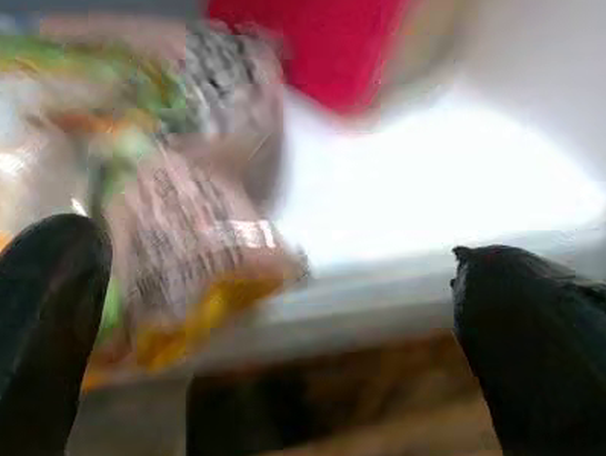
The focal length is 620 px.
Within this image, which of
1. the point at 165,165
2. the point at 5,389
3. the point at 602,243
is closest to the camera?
the point at 5,389

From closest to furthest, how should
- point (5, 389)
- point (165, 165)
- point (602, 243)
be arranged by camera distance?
1. point (5, 389)
2. point (165, 165)
3. point (602, 243)

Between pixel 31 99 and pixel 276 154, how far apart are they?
82 mm

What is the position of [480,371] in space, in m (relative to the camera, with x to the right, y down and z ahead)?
(0.027, 0.022, 0.098)

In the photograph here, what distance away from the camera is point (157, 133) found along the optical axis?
16.5 cm

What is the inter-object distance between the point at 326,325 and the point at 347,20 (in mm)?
107

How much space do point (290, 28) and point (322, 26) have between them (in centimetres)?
1.4

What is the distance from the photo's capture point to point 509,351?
8.8cm

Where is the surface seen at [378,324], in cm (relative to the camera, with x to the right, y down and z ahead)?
(2.2, 2.8, 18.6)

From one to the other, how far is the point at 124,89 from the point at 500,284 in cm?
12.5

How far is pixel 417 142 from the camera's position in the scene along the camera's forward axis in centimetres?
24.8

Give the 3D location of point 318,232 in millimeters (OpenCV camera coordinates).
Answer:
(5, 1, 191)

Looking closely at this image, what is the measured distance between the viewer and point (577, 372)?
0.240 ft

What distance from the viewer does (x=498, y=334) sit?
9.1 centimetres

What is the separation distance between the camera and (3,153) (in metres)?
0.14

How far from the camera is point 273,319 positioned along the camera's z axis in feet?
0.53

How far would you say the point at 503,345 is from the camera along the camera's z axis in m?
0.09

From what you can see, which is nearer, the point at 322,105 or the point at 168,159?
the point at 168,159

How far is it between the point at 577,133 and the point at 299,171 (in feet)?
0.32

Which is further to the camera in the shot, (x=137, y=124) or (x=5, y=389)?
(x=137, y=124)

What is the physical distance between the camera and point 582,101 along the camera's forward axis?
217mm

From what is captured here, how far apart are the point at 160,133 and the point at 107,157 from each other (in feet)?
0.06

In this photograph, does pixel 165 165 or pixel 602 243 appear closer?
pixel 165 165
